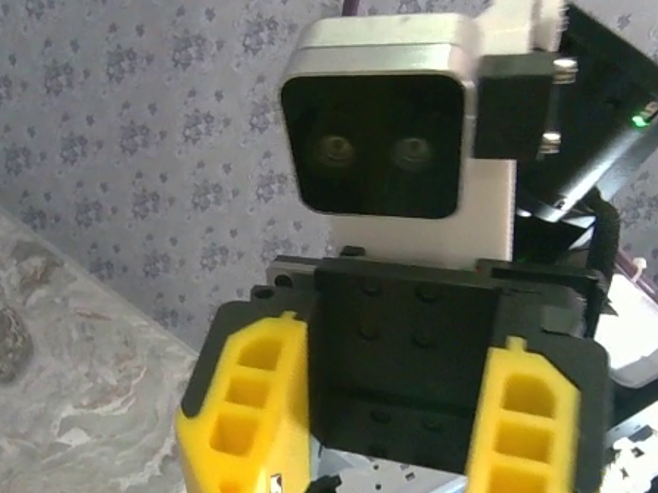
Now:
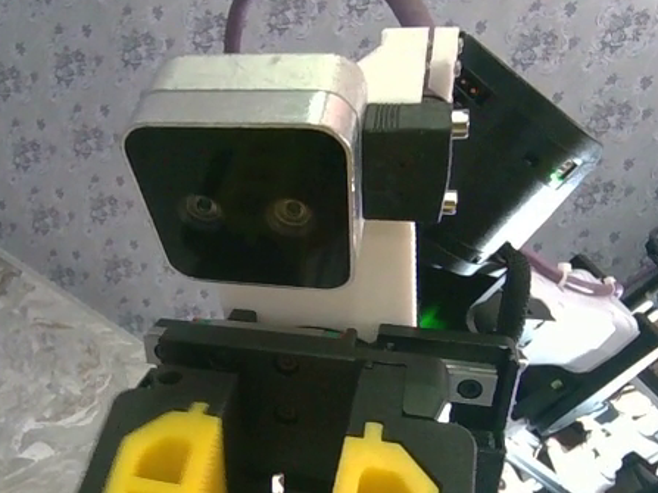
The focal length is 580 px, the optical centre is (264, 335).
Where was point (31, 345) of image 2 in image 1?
[71, 333]
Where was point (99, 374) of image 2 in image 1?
[135, 366]
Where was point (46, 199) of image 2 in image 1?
[90, 193]
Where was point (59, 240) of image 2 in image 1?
[100, 233]
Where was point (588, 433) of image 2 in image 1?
[617, 452]
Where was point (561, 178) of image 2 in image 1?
moved
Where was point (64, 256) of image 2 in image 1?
[104, 249]
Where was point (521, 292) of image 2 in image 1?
moved
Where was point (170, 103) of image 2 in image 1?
moved
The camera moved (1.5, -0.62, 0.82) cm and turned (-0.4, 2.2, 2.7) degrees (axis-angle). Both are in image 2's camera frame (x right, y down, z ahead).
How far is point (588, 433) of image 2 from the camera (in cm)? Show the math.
In image 1: (617, 452)
Lens distortion: small
Corrected for the turn = (617, 452) rotated by (0.4, -2.2, -2.7) degrees = (592, 429)
Shift in x = 592 - 588 = 4 px, too small to triangulate
Depth: about 136.9 cm
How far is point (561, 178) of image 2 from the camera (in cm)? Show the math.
In image 1: it moved, so can't triangulate
Depth: about 17.9 cm
